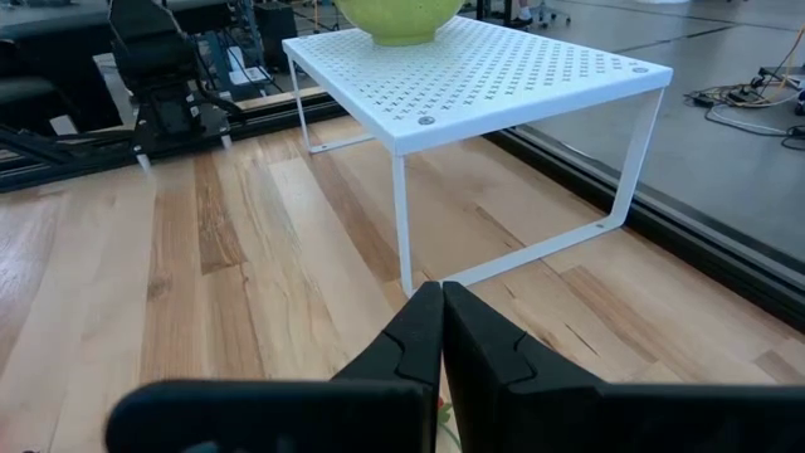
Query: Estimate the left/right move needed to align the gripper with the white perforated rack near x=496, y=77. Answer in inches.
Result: Right by 2 in
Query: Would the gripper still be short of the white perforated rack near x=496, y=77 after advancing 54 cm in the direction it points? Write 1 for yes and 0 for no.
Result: 0
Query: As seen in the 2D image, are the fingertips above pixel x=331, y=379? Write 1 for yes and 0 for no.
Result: 1
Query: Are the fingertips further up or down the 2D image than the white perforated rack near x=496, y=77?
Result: Down
